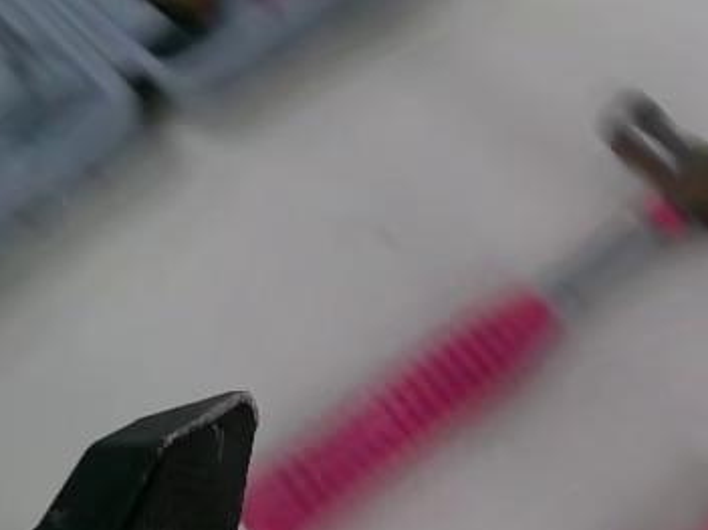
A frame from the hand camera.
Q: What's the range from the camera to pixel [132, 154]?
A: 267mm.
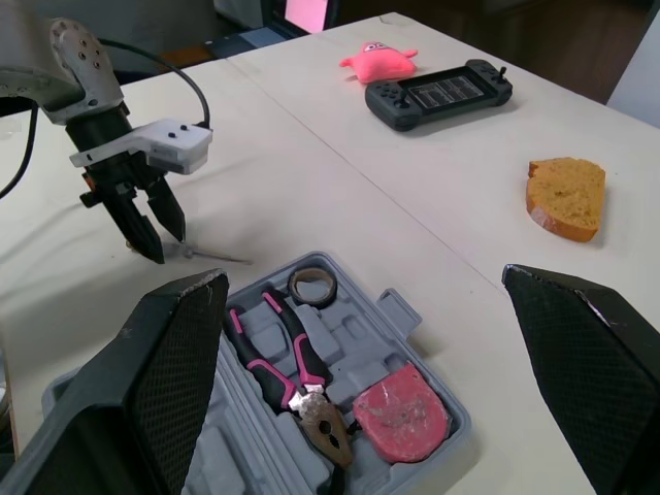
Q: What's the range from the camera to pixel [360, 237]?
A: 423mm.
